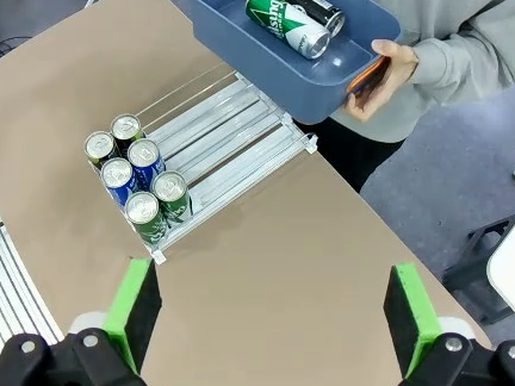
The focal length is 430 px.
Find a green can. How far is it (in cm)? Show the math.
Location: (287, 23)
Edge pixels: (276, 37), (299, 7)
Span in the image = √((299 - 276)² + (37 - 7)²) = 38 px
Physical span ≈ 5.7 cm
Depth = focal length · physical span / span in the image = 430 · 5.7 / 38 = 64.5 cm
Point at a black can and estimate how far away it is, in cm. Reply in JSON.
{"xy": [310, 4], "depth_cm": 61.3}
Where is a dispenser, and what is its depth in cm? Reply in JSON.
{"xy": [230, 125], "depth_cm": 86.1}
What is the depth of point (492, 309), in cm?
153.2
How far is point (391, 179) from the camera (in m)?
1.86
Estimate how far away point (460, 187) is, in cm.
185.8
